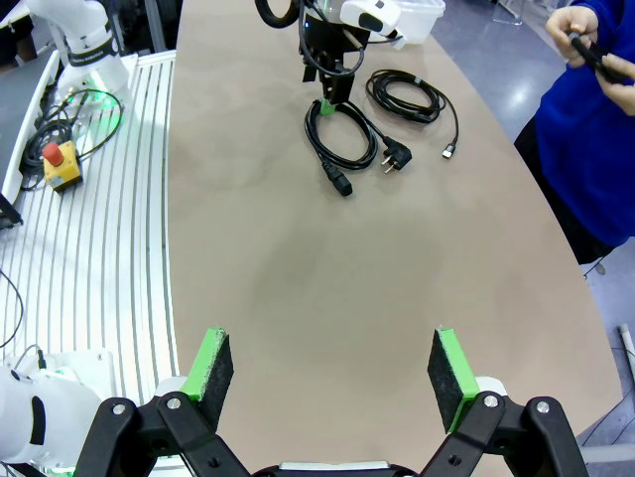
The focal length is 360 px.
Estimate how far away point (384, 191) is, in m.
0.498
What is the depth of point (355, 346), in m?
0.394
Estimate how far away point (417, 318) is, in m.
0.415
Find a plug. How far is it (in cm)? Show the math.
Pixel: (398, 154)
Opposite edges: (383, 154), (411, 156)
Size in the image = sqrt((411 - 383)^2 + (156 - 154)^2) = 28 px
Actual size ≈ 4.1 cm
Depth = focal length * actual size / size in the image = 360 * 4.1 / 28 = 52.7 cm
